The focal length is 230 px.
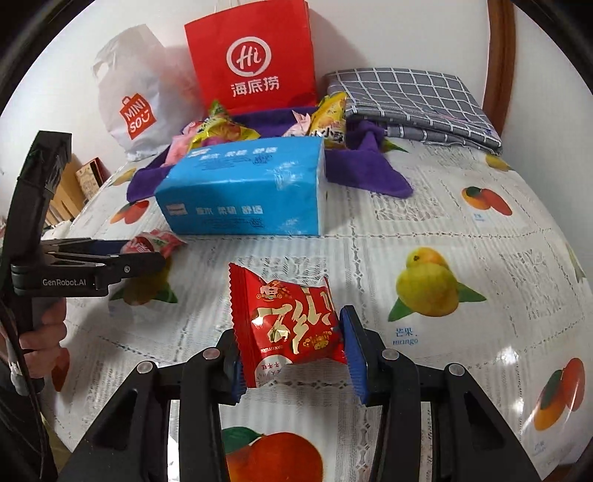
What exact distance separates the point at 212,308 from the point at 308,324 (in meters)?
0.092

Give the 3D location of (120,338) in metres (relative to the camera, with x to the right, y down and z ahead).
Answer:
(-0.153, 0.073, 0.139)

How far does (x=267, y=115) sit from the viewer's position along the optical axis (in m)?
0.375

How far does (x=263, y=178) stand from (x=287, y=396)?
5.79 inches

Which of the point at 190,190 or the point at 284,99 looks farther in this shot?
the point at 284,99

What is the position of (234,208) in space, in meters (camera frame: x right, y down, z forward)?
(-0.055, -0.036, 0.184)

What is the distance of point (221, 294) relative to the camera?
0.538ft

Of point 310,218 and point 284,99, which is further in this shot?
point 284,99

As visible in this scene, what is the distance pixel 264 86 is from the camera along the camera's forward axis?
0.343 m

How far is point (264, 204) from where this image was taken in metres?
0.177

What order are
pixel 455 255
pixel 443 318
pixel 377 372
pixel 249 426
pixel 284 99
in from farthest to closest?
pixel 284 99 > pixel 455 255 > pixel 443 318 > pixel 249 426 > pixel 377 372

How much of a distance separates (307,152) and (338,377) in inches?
6.58

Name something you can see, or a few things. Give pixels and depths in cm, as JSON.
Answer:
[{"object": "red foil snack packet", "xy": [292, 330], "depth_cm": 9.1}]

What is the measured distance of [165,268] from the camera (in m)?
0.189

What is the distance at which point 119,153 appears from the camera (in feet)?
1.803

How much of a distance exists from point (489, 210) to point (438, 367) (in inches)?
7.88

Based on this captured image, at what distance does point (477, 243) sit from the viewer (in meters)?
0.170

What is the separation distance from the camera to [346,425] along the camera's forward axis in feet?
0.325
